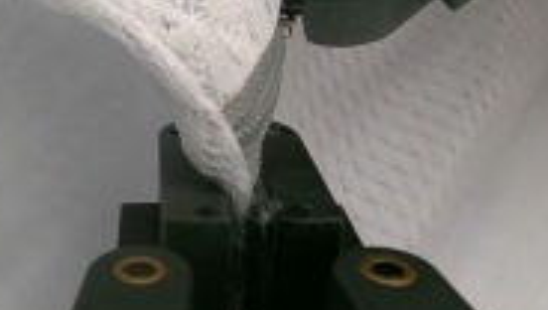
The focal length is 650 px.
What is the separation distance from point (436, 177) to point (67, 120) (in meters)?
0.105

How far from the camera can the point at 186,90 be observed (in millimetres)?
87

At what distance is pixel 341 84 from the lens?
0.180 m

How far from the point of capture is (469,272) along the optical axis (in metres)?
0.183

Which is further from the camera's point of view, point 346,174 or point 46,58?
point 346,174

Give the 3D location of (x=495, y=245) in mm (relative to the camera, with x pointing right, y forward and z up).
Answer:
(60, 192, -25)

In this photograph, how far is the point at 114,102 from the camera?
5.02 inches

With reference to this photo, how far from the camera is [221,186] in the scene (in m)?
0.089

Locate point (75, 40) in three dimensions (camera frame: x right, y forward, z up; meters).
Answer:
(-0.040, 0.127, 0.023)

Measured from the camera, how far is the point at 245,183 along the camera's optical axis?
0.089 m

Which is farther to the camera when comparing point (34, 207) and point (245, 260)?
point (34, 207)

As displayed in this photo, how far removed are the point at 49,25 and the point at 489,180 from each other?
0.134 meters

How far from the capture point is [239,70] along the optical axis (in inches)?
3.67

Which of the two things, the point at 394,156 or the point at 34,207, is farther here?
the point at 394,156

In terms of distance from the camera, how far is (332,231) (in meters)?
0.078

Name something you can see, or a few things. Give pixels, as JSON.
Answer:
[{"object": "grey zipper", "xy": [257, 108]}]

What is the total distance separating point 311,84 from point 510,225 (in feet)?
0.239

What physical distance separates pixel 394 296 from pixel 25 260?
0.073 metres
